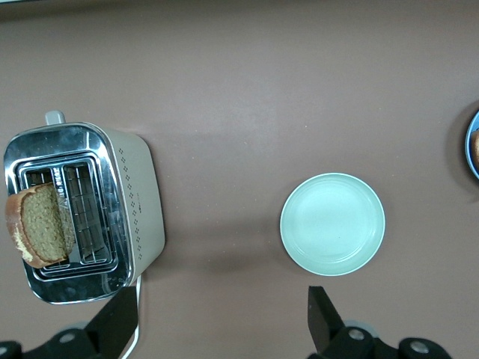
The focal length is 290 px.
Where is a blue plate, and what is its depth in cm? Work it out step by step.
Position in the image: (333, 220)
Edges: (283, 241), (382, 208)
Size in pixels = √((382 − 283)² + (241 − 208)²) = 104 px
True size ≈ 19.7 cm
Distance = focal length × true size / size in pixels = 290 × 19.7 / 104 = 54.9 cm
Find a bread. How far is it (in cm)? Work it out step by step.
Position in the image: (34, 215)
Edges: (25, 190), (54, 262)
Size in pixels = √((54 − 25)² + (262 − 190)²) = 78 px
True size ≈ 10.0 cm
Distance = focal length × true size / size in pixels = 290 × 10.0 / 78 = 37.2 cm
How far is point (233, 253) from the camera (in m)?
0.577
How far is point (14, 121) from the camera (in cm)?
56.4
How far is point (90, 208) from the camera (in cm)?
41.4
